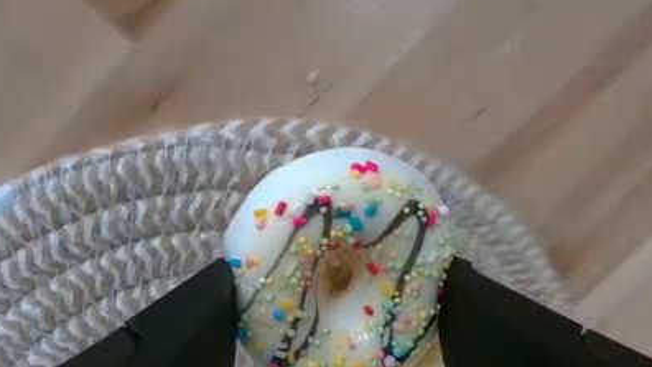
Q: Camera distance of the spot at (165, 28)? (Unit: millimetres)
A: The camera is 113mm from the spot at (165, 28).
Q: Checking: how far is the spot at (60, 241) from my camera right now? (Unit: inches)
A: 4.5in or so.
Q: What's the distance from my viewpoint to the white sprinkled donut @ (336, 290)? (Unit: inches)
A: It's roughly 3.8in from the lens.
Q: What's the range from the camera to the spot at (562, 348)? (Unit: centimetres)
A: About 7.0cm.
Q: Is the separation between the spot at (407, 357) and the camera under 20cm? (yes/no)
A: Yes
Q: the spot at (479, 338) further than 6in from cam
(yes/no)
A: No
